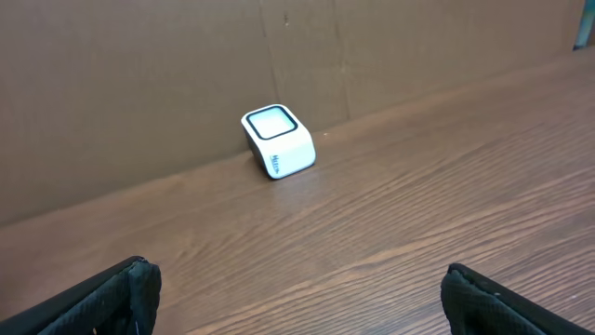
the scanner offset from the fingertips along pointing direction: 38.6 cm
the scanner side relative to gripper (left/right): left
